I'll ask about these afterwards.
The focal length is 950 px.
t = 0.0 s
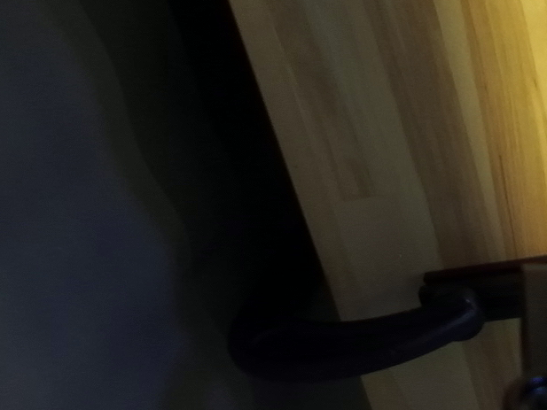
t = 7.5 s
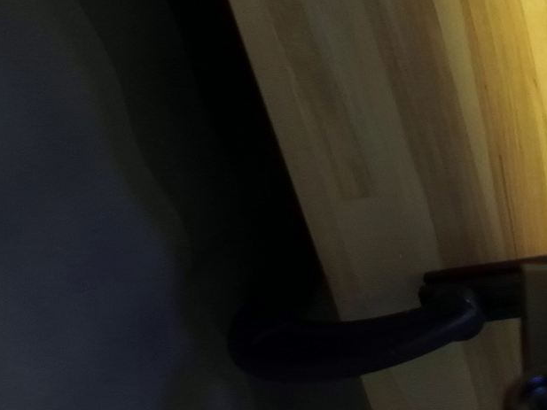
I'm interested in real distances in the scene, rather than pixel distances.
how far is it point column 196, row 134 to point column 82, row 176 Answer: Roughly 9 centimeters.
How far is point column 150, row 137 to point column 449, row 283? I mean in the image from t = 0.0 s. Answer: About 18 centimeters.
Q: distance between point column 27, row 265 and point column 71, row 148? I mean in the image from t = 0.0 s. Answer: Around 6 centimeters, point to point.
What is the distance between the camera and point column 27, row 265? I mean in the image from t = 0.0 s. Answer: Roughly 43 centimeters from the viewpoint.
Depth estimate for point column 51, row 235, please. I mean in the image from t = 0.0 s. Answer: Roughly 45 centimeters from the viewpoint.
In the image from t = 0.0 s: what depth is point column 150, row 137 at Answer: Somewhere near 52 centimeters.
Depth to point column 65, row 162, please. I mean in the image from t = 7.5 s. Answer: Around 46 centimeters.
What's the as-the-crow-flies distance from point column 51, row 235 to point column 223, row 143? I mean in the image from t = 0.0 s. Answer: Best guess: 15 centimeters.
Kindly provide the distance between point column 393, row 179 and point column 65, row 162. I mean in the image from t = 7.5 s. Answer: 15 centimeters or so.
